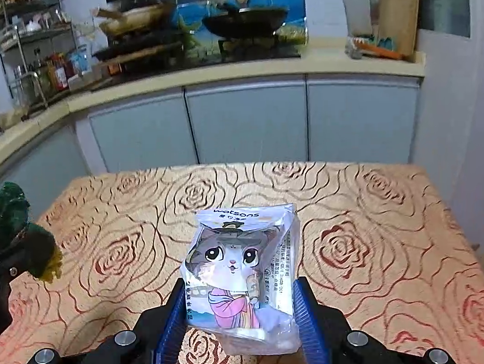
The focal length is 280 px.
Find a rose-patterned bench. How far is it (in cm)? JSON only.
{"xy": [404, 237], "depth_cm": 27.7}
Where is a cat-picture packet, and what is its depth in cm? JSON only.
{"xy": [240, 274], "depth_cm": 10.7}
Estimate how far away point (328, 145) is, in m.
0.851
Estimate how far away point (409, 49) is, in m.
0.644
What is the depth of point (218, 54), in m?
0.915
